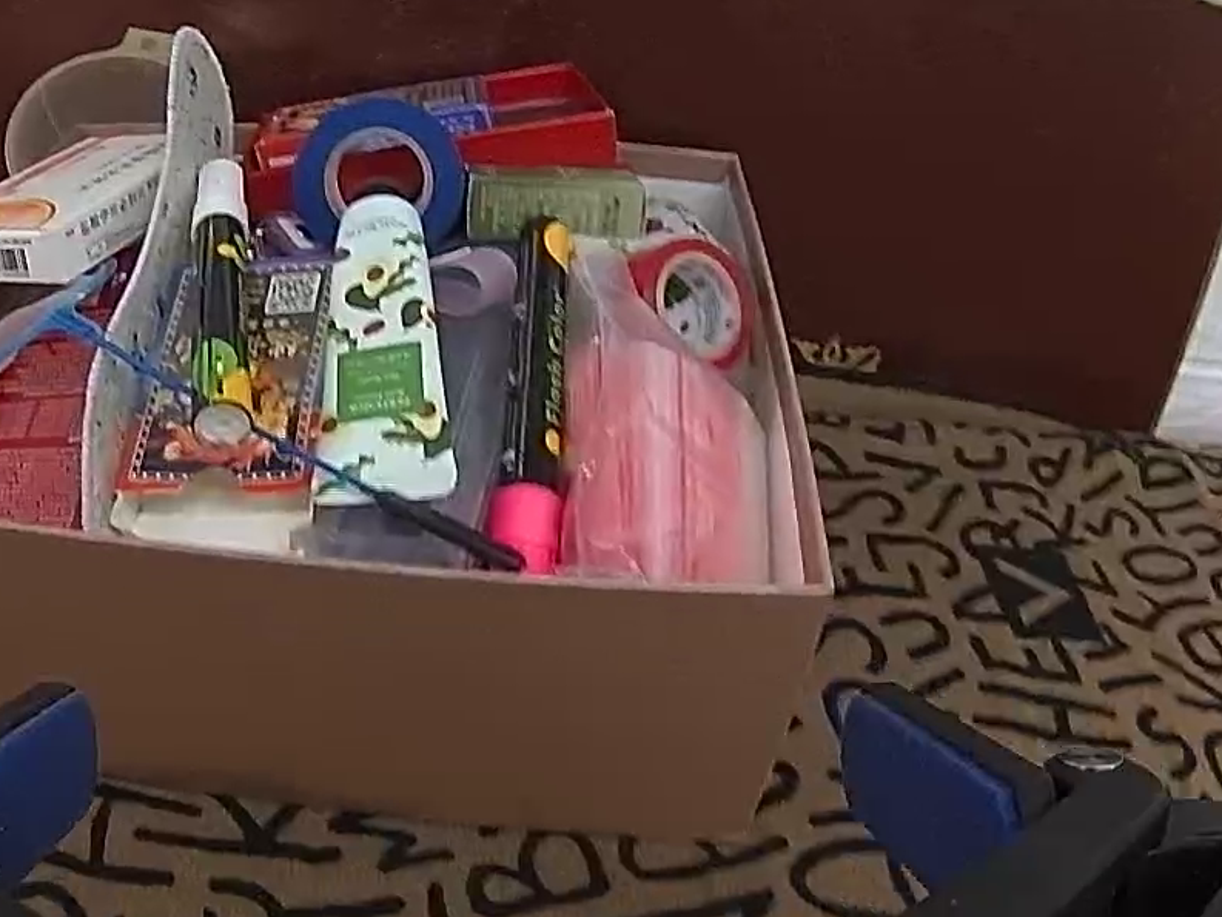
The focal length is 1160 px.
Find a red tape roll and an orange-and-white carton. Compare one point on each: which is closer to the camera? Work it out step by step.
Red tape roll: at (703, 295), depth ≈ 38.5 cm
Orange-and-white carton: at (40, 228), depth ≈ 34.1 cm
Depths: 34.1 < 38.5
Closer to the camera: orange-and-white carton
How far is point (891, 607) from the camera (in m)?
0.433
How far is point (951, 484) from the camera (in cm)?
49.4
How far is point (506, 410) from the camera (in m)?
0.328
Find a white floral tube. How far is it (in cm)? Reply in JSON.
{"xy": [393, 339], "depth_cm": 31.8}
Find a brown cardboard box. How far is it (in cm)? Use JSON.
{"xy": [319, 663], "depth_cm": 30.6}
